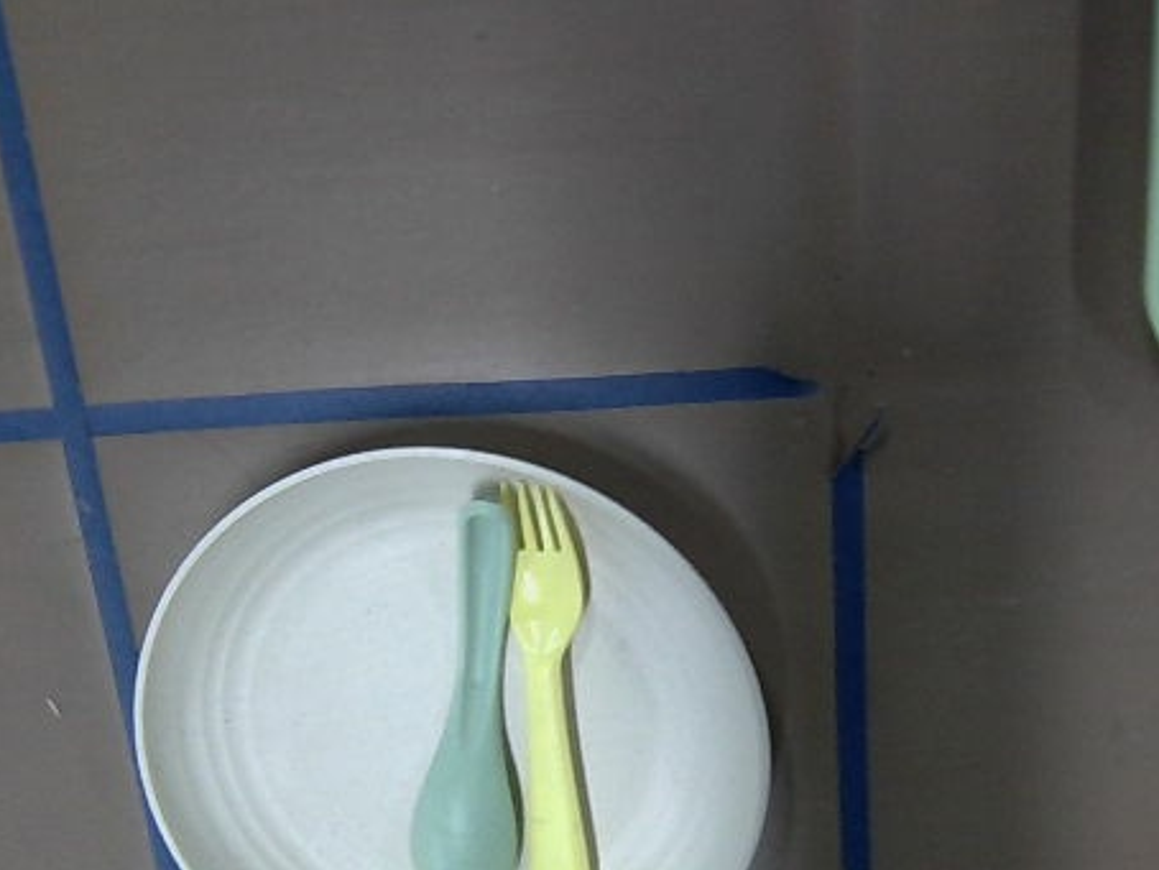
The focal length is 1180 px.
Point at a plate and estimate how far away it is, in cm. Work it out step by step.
Pixel: (302, 639)
Edges: (142, 661), (765, 810)
Size in the image = sqrt((765 - 142)^2 + (810 - 661)^2) = 641 px
Physical size ≈ 20.3 cm
Depth = focal length * physical size / size in the image = 1180 * 20.3 / 641 = 37.4 cm
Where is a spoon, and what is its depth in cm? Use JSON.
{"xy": [465, 827], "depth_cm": 39.1}
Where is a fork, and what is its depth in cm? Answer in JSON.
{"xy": [547, 600], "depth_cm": 36.7}
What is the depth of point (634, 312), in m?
0.35
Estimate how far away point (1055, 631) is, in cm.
37.9
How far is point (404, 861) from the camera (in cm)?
41.0
